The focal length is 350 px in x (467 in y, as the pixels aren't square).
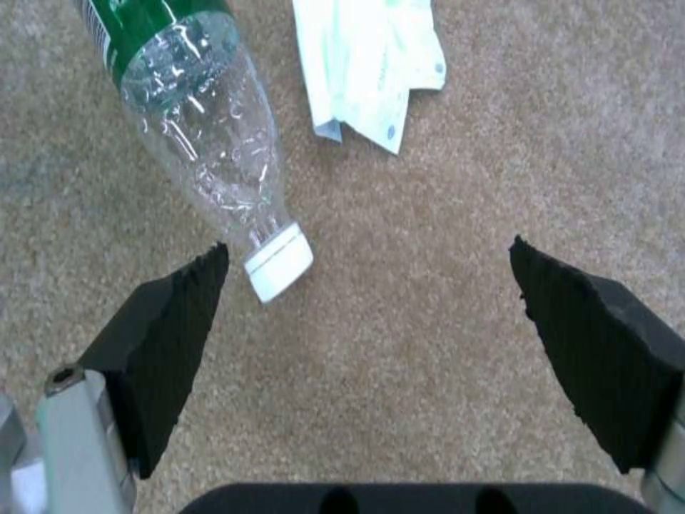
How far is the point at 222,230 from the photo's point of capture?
0.174 meters

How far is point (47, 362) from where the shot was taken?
0.564 feet

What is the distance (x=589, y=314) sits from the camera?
3.47 inches

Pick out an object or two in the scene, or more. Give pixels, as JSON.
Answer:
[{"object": "bottle cap", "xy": [278, 261]}, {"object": "mask", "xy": [367, 68]}]

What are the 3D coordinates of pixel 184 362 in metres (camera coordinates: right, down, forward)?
(-0.043, 0.022, 0.096)

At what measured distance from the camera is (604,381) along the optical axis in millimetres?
83

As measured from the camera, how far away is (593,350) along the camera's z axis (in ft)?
0.283

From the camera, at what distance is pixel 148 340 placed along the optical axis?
0.260ft

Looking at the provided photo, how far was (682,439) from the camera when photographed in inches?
2.66

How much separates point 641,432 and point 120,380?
0.358 feet

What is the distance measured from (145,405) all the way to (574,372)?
107mm

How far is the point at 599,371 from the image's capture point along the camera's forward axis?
84 millimetres

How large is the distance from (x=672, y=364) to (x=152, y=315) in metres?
0.113

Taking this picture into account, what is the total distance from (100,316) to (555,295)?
7.97 inches

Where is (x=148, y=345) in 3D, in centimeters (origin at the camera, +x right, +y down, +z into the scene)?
(-4.4, 1.5, 7.9)
